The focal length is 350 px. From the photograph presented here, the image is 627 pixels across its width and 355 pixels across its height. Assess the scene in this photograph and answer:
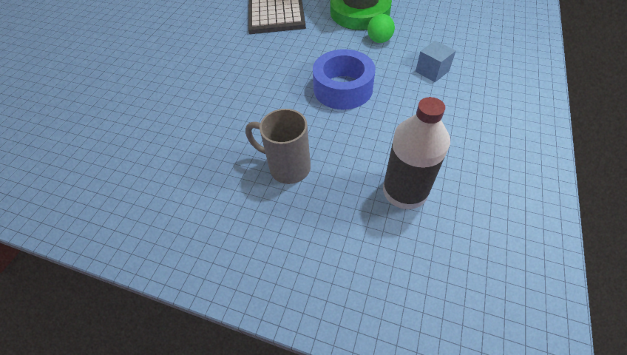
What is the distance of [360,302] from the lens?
44.8 cm

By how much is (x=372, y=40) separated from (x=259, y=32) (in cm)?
25.6

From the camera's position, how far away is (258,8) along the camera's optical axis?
82.9cm

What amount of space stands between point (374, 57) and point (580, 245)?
1.606 ft

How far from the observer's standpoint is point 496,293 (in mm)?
447

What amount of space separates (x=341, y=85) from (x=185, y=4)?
0.54 m

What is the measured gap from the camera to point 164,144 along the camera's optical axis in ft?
2.03

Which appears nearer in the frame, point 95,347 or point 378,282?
point 378,282

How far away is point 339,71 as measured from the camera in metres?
0.69

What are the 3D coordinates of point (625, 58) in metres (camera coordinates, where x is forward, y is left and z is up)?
(2.072, -1.843, 0.702)

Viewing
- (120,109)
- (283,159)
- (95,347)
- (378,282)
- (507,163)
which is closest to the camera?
(378,282)

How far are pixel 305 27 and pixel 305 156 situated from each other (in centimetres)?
41.2

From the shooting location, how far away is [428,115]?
0.39 metres

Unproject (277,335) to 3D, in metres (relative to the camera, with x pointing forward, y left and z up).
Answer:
(0.430, 0.044, -0.194)

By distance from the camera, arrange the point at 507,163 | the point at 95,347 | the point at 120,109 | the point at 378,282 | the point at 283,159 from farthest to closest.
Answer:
the point at 95,347 > the point at 120,109 > the point at 507,163 > the point at 283,159 > the point at 378,282

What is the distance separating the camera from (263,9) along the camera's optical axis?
2.705 feet

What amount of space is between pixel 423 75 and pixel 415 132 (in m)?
0.33

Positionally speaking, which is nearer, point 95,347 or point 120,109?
point 120,109

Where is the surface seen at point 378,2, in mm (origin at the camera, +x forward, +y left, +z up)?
(788, -147, 393)

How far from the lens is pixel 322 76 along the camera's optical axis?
631 millimetres

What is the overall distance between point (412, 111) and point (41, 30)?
0.89 m

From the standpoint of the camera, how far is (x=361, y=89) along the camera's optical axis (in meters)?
0.62

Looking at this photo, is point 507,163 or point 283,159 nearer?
point 283,159
